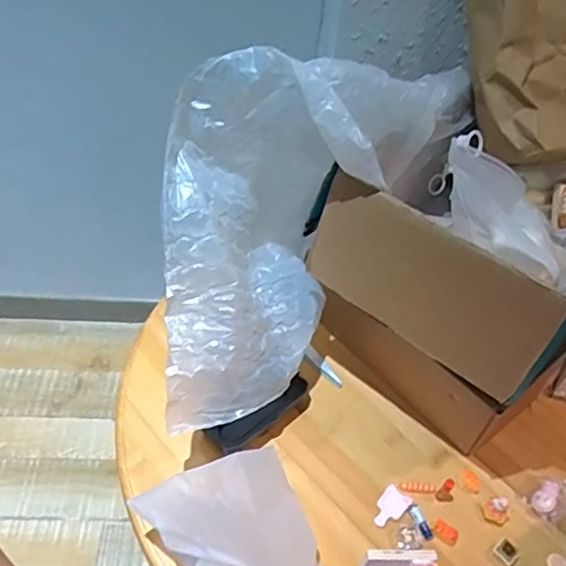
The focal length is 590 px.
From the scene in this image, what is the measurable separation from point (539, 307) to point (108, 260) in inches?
35.37

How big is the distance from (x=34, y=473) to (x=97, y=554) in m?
0.20

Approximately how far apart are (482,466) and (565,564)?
103 mm

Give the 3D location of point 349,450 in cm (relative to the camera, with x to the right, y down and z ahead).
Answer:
(6.5, 16.3, 57.5)

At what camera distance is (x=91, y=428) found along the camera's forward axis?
1.10 m

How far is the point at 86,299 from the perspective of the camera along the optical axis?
123.8 cm

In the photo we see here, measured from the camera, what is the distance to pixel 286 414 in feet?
1.92

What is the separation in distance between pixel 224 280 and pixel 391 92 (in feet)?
0.69

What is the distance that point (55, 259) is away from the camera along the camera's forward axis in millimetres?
1149

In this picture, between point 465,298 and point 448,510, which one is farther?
point 448,510

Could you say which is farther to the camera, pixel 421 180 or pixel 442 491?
pixel 421 180

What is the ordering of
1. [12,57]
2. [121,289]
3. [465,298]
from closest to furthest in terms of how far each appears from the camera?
[465,298], [12,57], [121,289]

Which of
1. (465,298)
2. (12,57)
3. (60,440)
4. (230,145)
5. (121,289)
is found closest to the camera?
(465,298)

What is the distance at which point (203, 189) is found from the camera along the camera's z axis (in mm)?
494

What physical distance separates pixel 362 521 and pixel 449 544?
77 millimetres

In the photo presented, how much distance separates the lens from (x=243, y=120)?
51.8cm

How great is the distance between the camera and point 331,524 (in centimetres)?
52.1

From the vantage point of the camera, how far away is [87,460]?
1.06m

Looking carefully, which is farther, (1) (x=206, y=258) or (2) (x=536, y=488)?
(2) (x=536, y=488)

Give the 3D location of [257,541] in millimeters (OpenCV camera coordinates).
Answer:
(-19, 195, 444)

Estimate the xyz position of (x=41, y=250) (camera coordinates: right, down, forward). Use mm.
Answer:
(-459, -61, 1123)

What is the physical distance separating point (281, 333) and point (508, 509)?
0.26 m

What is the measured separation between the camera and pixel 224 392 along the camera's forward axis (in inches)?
19.81
